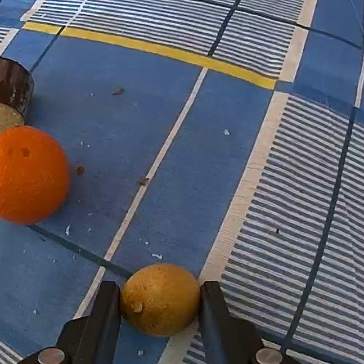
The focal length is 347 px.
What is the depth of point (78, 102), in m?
0.17
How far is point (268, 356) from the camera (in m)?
0.08
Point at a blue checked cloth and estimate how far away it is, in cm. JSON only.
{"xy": [362, 143], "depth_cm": 13.8}
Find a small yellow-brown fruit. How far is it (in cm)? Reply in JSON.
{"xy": [160, 309], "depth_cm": 10.9}
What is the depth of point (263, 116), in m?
0.15
